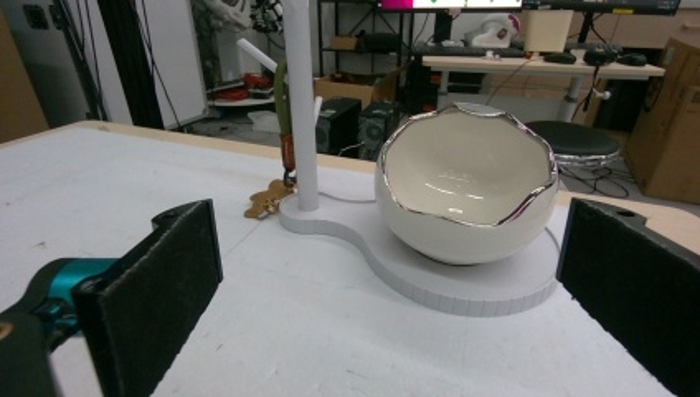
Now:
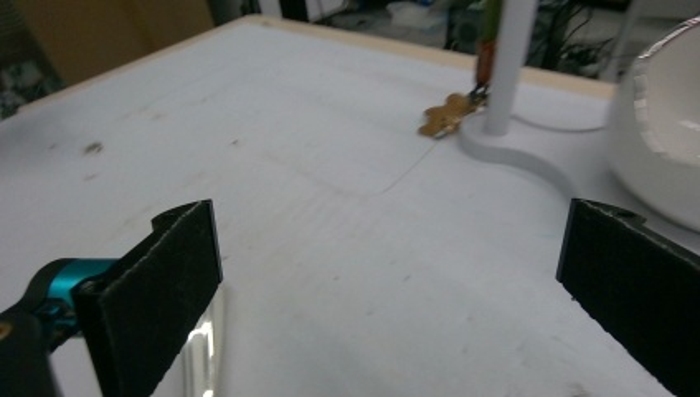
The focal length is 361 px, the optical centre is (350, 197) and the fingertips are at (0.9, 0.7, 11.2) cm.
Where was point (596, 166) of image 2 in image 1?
[382, 225]
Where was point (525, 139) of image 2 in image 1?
[332, 211]
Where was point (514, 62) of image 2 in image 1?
[309, 149]
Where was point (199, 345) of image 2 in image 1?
out of view
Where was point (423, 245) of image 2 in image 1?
[238, 314]
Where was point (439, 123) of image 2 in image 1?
[263, 205]
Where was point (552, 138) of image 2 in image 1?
[353, 208]
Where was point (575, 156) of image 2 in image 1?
[368, 220]
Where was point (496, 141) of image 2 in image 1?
[308, 215]
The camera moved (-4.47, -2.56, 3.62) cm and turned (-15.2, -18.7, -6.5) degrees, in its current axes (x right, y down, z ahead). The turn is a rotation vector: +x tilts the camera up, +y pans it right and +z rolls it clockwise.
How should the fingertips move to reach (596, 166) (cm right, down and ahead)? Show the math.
Same point in image 1: (382, 225)
Lens distortion: small
Without the rotation = (382, 225) rotated by (15.2, 18.7, 6.5) degrees = (513, 137)
Disparity in x = 513 - 596 = -83 px
Pixels from centre = 513 - 350 = 163 px
Depth = (focal length × move right - pixels from centre × move ahead) / disparity = (361 × (-4.47) - 163 × 3.62) / (-83) = (-1613.67 - 590.06) / (-83) = -2203.73 / (-83) = 26.6 cm
Right of the camera ≈ 18.4 cm
Down from the camera ≈ -2.3 cm
From the fingertips = (right, down, depth) - fingertips = (18.4, -2.3, 26.6) - (0.9, 0.7, 11.2) = (17.5, -3.0, 15.4) cm
If I closed now, would that point be between the fingertips? no
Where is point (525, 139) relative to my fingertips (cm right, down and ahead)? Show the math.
Same point in image 1: (332, 211)
Lens distortion: small
Without the rotation = (332, 211) rotated by (15.2, 18.7, 6.5) degrees = (458, 117)
Disparity in x = 458 - 525 = -67 px
Pixels from centre = 458 - 350 = 108 px
Depth = (focal length × move right - pixels from centre × move ahead) / disparity = (361 × (-4.47) - 108 × 3.62) / (-67) = (-1613.67 - 390.96) / (-67) = -2004.63 / (-67) = 29.9 cm
Right of the camera ≈ 14.7 cm
Down from the camera ≈ -4.8 cm
From the fingertips = (right, down, depth) - fingertips = (14.7, -4.8, 29.9) - (0.9, 0.7, 11.2) = (13.8, -5.5, 18.7) cm
If I closed now, would that point be between the fingertips? no
